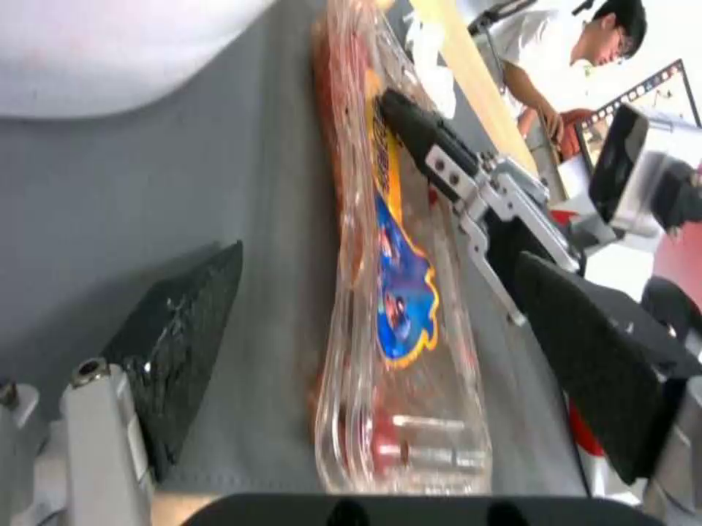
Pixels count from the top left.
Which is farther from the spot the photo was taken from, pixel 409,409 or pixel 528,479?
Pixel 528,479.
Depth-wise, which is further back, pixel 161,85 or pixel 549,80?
Pixel 549,80.
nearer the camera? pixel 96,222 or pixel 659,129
Pixel 96,222.
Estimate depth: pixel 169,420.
8.6 cm.
